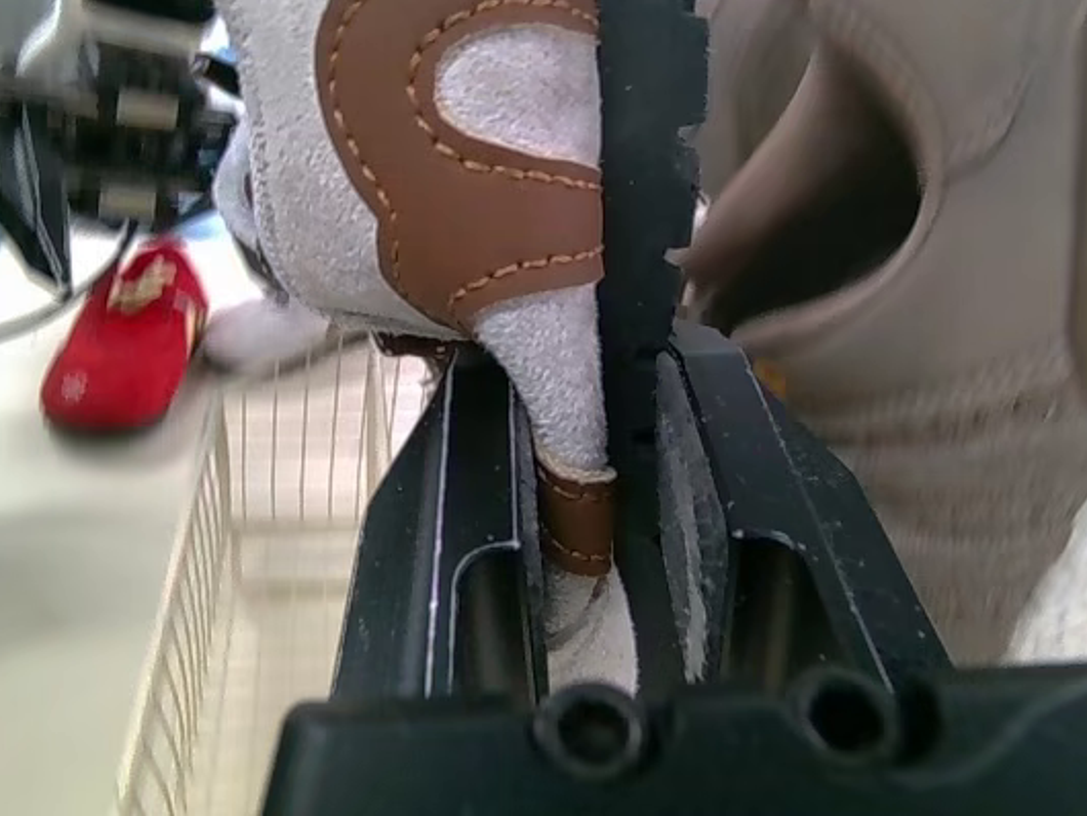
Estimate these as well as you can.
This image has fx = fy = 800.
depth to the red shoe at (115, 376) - 45 cm.
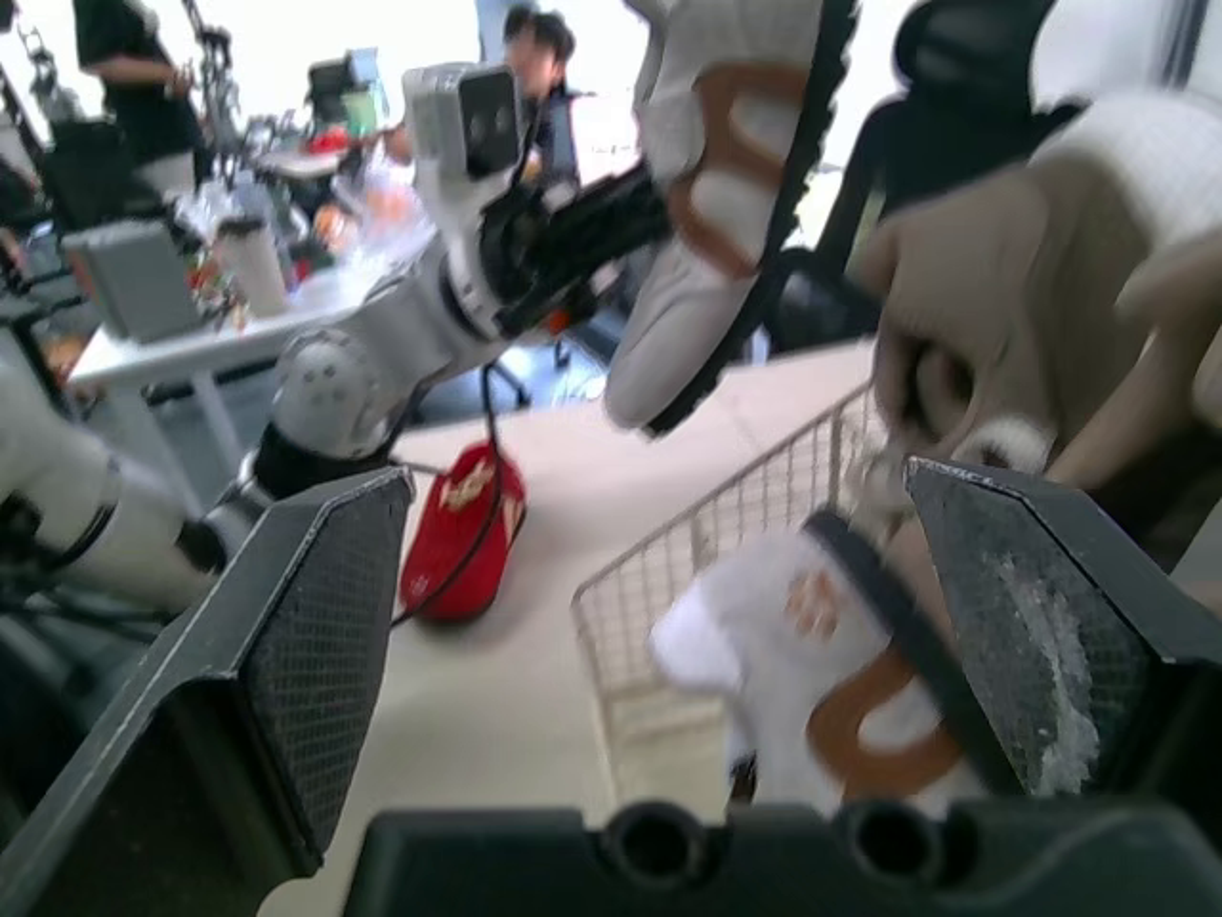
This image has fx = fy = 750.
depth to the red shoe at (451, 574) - 49 cm.
